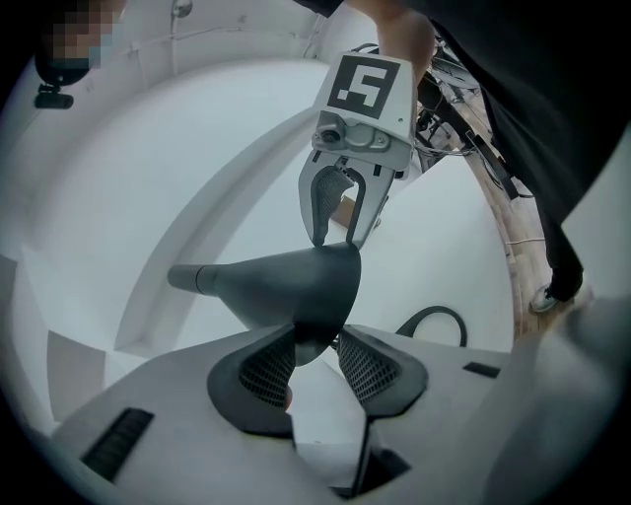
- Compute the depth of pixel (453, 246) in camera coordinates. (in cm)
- 31.9cm
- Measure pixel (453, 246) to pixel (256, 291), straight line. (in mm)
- 465mm
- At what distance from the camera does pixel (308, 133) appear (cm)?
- 95.9cm
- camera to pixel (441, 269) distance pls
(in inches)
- 13.1in
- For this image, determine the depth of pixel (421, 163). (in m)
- 1.640m
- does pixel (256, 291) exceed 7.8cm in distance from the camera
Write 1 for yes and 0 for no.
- 1
